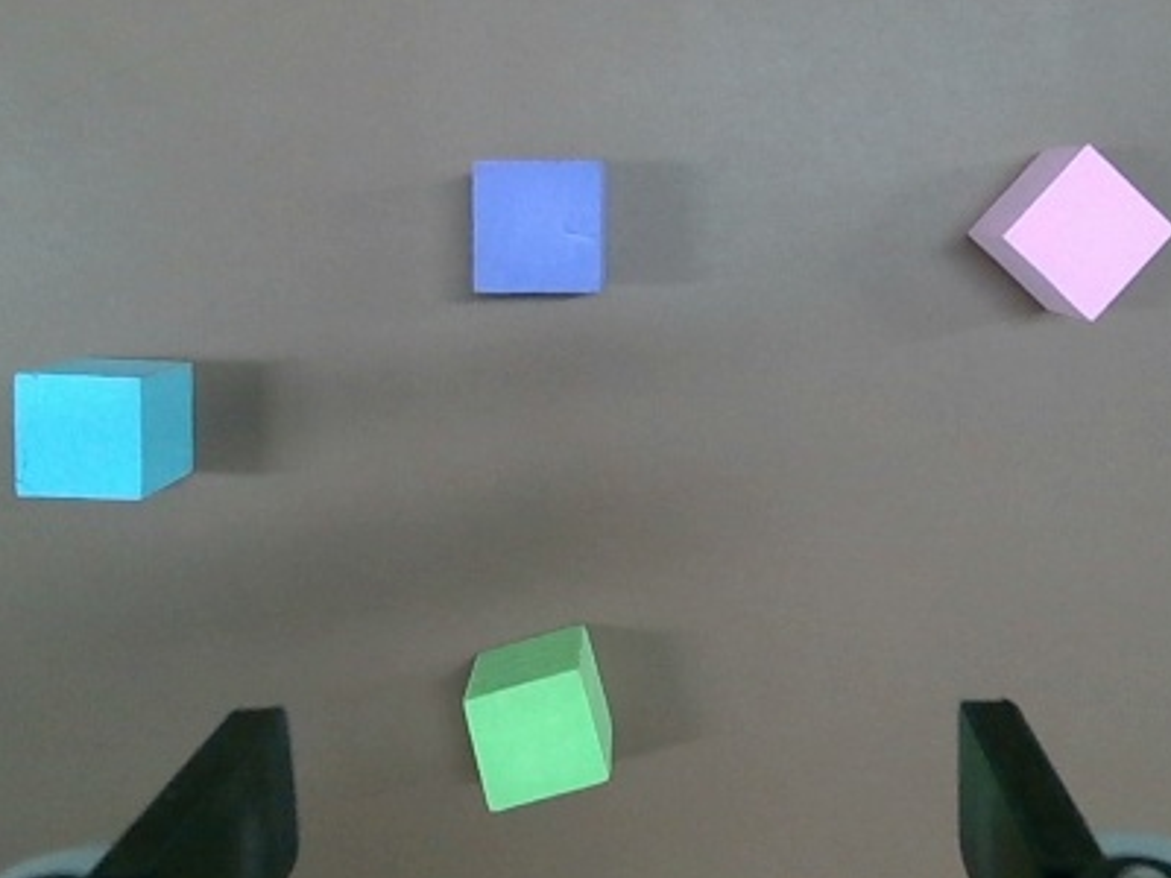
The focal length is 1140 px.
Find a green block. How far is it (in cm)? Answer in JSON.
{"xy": [537, 712], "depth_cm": 53.1}
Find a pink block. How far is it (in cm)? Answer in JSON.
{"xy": [1070, 229], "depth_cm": 53.3}
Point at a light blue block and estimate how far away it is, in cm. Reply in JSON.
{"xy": [100, 425], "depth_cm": 52.8}
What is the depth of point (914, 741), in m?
0.618
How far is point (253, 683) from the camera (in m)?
0.606
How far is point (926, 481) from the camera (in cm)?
60.3
